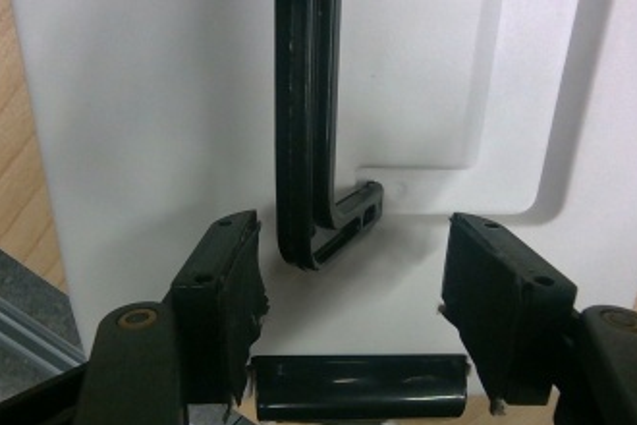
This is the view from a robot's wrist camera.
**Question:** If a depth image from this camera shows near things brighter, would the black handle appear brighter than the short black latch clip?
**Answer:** yes

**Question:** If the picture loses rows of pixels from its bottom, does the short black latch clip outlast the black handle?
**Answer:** no

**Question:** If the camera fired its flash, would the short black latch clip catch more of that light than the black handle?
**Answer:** no

